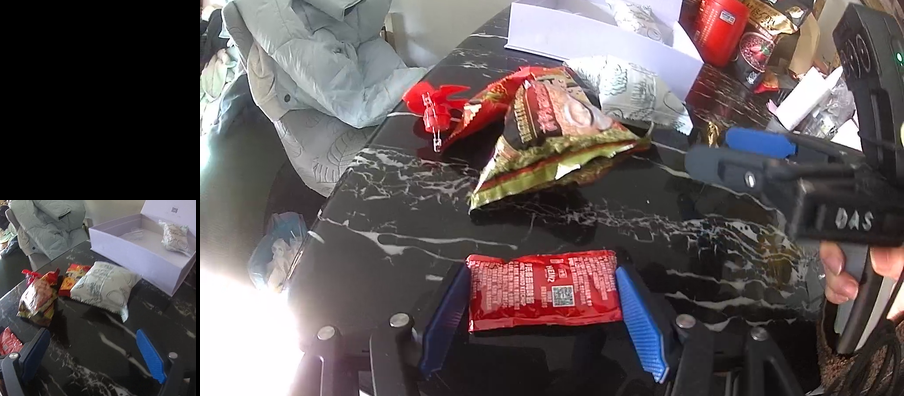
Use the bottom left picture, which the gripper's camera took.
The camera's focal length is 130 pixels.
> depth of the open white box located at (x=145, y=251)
18 cm
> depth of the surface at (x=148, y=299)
19 cm
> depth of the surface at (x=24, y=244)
62 cm
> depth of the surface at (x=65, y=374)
14 cm
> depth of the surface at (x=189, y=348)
13 cm
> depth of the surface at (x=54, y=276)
21 cm
